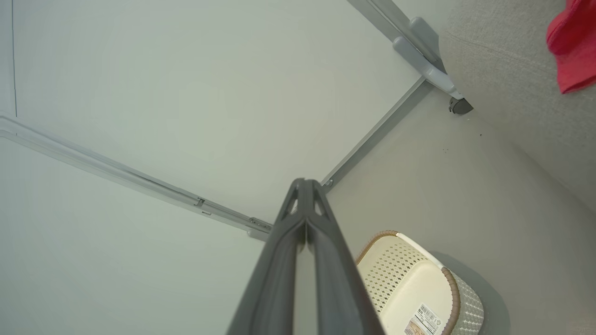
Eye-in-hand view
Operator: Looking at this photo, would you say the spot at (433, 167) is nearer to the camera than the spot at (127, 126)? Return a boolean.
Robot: True
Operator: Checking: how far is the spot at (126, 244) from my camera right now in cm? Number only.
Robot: 73
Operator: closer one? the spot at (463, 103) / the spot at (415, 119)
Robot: spot at (463, 103)
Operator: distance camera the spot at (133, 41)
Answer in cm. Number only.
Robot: 67
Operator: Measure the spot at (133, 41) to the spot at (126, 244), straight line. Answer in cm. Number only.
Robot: 64
